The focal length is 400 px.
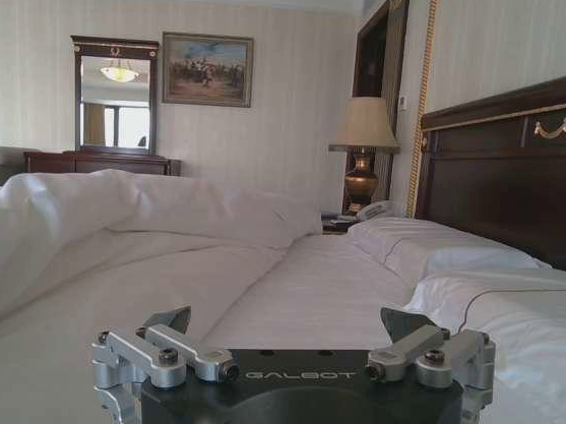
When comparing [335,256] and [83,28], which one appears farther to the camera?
[83,28]

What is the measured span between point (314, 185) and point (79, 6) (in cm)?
258.8

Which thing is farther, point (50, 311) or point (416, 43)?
point (416, 43)

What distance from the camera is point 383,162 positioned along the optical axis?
8.959 feet

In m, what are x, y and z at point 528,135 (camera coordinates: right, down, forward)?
(0.780, -0.242, 1.294)

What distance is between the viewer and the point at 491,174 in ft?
4.89

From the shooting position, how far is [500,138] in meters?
1.44

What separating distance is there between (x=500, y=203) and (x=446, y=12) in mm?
1108

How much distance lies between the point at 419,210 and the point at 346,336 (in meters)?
1.37

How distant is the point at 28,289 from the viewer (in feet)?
1.54

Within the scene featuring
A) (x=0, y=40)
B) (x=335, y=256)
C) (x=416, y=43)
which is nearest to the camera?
(x=335, y=256)

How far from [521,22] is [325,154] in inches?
93.11

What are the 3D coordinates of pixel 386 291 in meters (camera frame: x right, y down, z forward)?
(0.280, 0.216, 1.085)

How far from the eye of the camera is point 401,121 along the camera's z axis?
248.0 cm

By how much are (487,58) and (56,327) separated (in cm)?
177.3

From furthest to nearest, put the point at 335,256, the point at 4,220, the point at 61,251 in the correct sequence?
1. the point at 335,256
2. the point at 61,251
3. the point at 4,220

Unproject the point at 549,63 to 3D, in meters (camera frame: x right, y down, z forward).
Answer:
(0.840, -0.469, 1.296)

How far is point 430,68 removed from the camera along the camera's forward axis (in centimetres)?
213.4

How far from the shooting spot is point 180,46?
350.6 centimetres

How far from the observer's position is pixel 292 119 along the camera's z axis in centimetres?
368.9

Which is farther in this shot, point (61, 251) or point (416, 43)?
point (416, 43)

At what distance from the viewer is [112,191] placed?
2.227ft

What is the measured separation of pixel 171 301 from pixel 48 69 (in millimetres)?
3681
